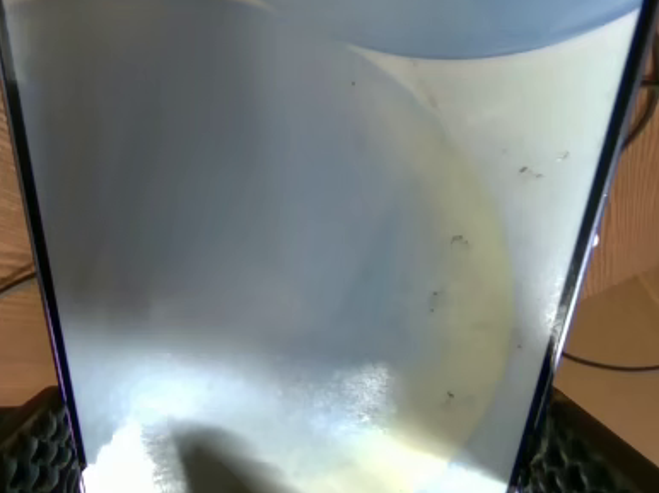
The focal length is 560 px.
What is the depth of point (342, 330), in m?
0.08
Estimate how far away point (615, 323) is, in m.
0.80
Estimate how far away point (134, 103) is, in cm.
6.6
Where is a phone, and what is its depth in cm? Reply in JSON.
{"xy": [320, 92], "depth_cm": 6.5}
